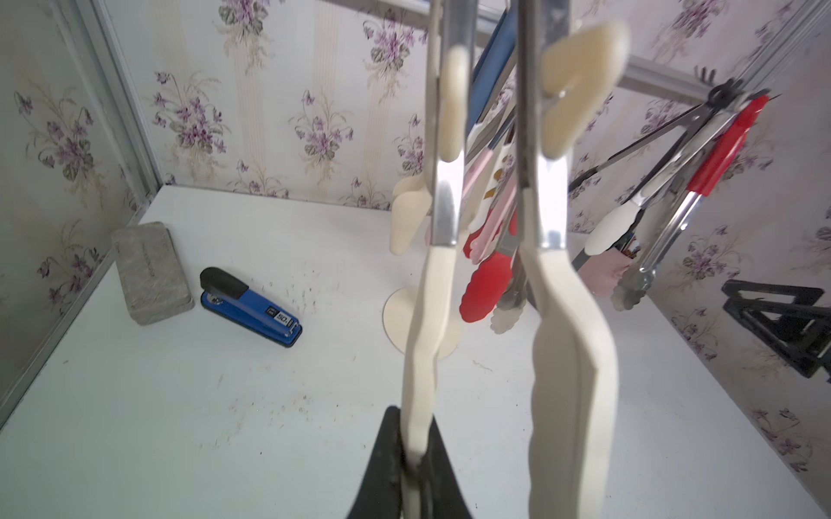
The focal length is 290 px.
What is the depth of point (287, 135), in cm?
56.2
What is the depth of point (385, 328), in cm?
47.9
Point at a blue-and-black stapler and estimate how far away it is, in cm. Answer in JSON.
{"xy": [251, 307], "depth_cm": 39.8}
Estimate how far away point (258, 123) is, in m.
0.54
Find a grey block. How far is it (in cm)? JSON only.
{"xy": [150, 271], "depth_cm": 40.7}
